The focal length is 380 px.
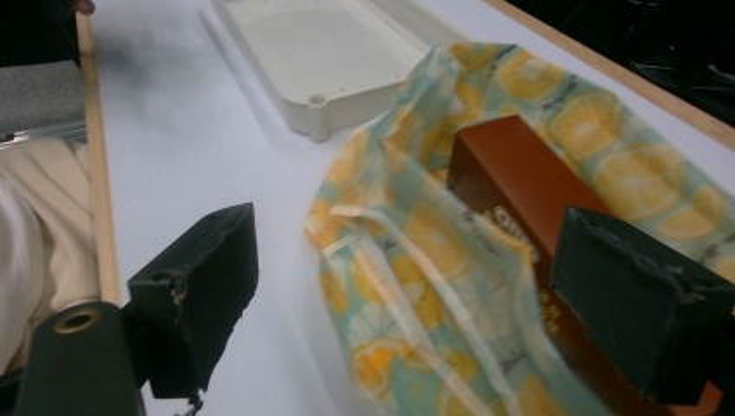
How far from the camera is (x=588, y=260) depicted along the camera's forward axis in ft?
0.264

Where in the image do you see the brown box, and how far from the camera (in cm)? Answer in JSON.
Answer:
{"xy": [522, 184], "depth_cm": 21.9}

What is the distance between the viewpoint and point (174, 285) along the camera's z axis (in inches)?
2.44

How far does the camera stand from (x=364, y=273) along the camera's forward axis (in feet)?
0.740

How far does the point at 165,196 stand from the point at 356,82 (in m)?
0.211

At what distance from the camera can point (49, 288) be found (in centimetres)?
23.4

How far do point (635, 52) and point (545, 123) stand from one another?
1.912 metres

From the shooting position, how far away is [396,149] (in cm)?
20.1

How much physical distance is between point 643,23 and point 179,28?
195.0 cm

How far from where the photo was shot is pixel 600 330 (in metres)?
0.077

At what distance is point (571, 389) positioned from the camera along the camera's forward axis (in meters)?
0.134

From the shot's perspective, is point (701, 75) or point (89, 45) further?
point (701, 75)

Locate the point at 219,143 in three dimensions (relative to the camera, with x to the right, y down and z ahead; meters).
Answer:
(-0.122, -0.055, 0.314)

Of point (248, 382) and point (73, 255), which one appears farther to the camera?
point (73, 255)

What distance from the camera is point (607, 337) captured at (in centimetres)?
7.5

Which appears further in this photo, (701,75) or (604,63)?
(701,75)

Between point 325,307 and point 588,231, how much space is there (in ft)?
0.549

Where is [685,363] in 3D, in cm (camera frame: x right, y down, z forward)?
(5.4, 2.6, 6.3)
